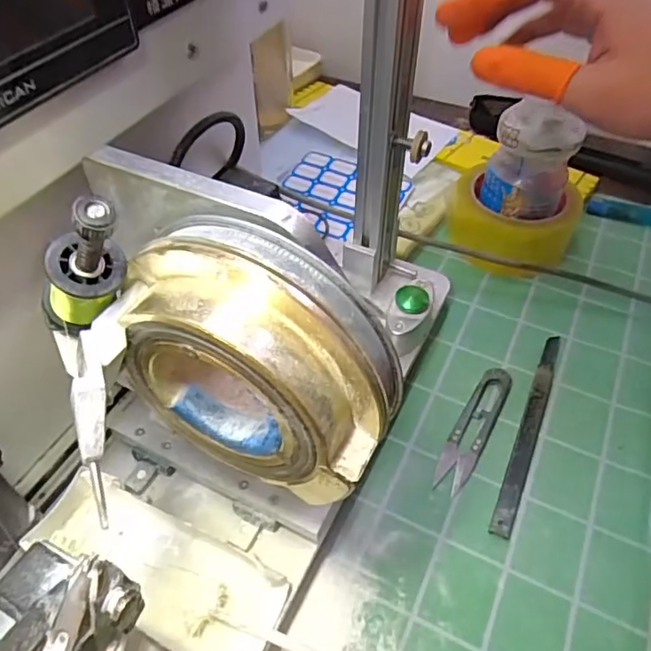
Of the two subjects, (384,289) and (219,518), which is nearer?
(219,518)

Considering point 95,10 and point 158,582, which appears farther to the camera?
point 158,582

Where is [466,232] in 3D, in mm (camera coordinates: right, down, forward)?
(125, -82, 498)

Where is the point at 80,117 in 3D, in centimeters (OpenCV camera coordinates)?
(-10.6, -9.0, 24.3)

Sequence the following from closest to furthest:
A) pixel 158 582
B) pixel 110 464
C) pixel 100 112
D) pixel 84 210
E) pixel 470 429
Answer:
1. pixel 84 210
2. pixel 100 112
3. pixel 158 582
4. pixel 110 464
5. pixel 470 429

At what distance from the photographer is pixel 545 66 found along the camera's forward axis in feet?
0.955

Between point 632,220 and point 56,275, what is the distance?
1.639 feet

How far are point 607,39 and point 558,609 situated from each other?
297 millimetres

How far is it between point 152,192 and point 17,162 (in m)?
0.058

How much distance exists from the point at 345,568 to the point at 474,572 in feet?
0.240

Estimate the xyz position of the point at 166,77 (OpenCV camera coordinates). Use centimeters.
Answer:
(-8.0, -12.4, 28.1)

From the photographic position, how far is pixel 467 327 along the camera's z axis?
437 mm

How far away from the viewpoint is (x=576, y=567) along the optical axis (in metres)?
0.320

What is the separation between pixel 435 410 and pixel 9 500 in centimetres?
25.9

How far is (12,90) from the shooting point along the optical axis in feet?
0.664

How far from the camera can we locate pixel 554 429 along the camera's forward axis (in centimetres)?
37.8

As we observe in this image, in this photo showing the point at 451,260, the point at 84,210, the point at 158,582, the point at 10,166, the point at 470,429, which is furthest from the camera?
the point at 451,260

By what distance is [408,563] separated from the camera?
1.056 feet

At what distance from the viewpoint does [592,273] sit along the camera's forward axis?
47.6 centimetres

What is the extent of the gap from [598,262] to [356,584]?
33.6 cm

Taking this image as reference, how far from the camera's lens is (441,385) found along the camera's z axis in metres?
0.403

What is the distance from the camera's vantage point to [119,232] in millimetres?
245

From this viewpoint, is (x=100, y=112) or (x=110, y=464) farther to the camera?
(x=110, y=464)
